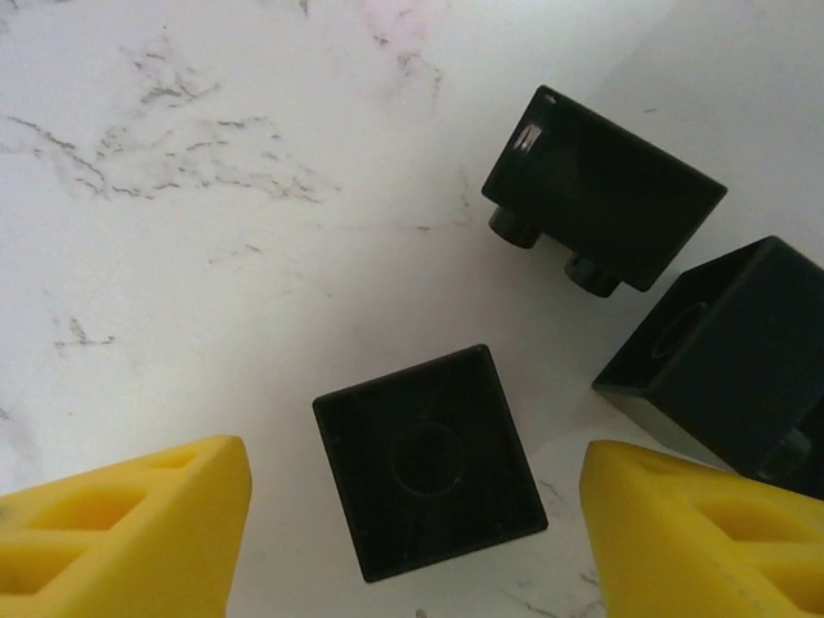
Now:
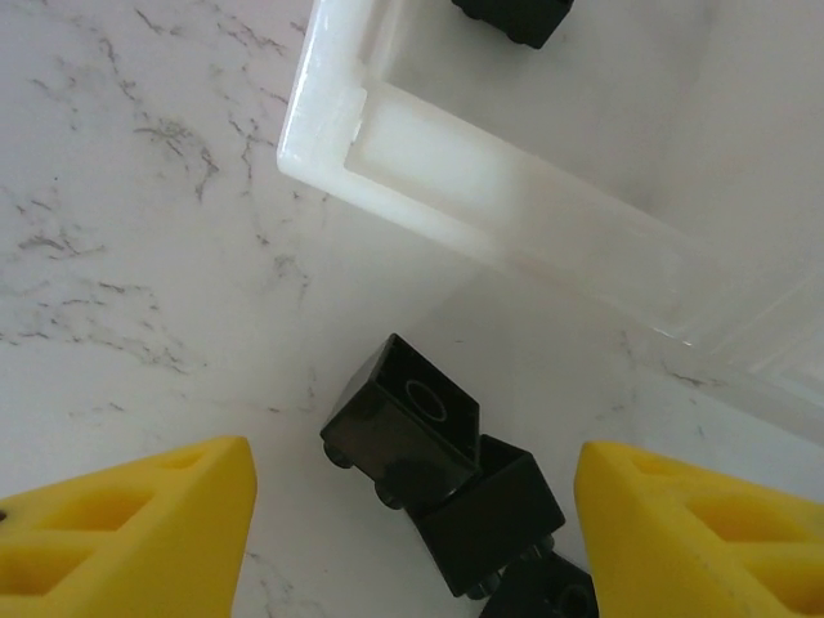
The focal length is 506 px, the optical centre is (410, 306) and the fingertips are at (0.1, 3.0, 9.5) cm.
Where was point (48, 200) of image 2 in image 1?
[161, 50]
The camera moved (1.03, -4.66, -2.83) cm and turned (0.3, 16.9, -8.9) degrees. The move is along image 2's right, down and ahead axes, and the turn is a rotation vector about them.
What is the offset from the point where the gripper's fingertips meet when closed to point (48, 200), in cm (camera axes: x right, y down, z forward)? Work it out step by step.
Same point in image 1: (161, 50)
Lens distortion: small
Corrected for the turn = (161, 50) rotated by (-0.3, -16.9, 8.9) degrees = (-4, -56)
Disparity in y = -56 - 200 = -256 px
Pixels from centre = -56 - 306 = -362 px
Depth = (focal length * move down - pixels from centre * move ahead) / disparity = (506 * (-4.66) - (-362) * (-2.83)) / (-256) = (-2357.96 - 1024.46) / (-256) = -3382.42 / (-256) = 13.2 cm
Right of the camera ≈ -9.6 cm
Down from the camera ≈ -2.8 cm
From the fingertips = (right, down, depth) - fingertips = (-9.6, -2.8, 13.2) - (0.1, 3.0, 9.5) = (-9.7, -5.8, 3.7) cm
Between the fingers? no
